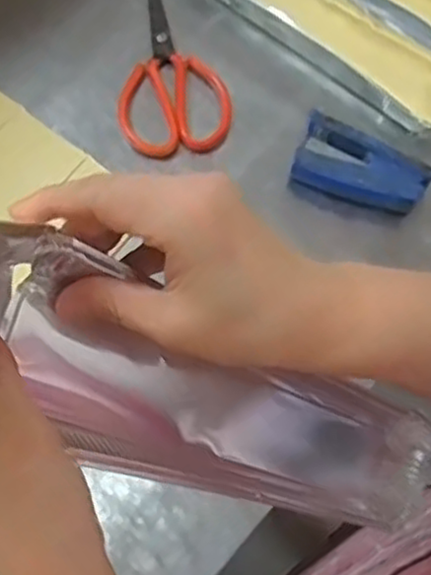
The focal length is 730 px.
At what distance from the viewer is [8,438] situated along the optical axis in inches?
10.73

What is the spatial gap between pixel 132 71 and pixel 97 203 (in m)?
0.461

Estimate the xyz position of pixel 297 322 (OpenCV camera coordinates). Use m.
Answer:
(0.032, 0.015, 0.301)

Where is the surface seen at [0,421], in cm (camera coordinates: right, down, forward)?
(-8.4, 5.3, 27.7)

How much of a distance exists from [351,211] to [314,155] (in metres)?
0.060

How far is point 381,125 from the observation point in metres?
0.725

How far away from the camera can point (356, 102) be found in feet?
2.384

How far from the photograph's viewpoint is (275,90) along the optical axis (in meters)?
0.724

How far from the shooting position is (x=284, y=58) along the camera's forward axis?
74.6cm

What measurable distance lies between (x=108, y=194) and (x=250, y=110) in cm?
44.8

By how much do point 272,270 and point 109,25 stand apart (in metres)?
0.525

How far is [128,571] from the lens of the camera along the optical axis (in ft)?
1.802

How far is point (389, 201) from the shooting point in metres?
0.654

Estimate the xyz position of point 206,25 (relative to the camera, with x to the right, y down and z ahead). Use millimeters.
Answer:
(-11, -243, 741)

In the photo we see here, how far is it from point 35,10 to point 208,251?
1.843ft

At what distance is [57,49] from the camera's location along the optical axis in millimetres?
738

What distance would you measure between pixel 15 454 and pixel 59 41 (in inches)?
22.15

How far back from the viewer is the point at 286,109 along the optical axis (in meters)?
0.714
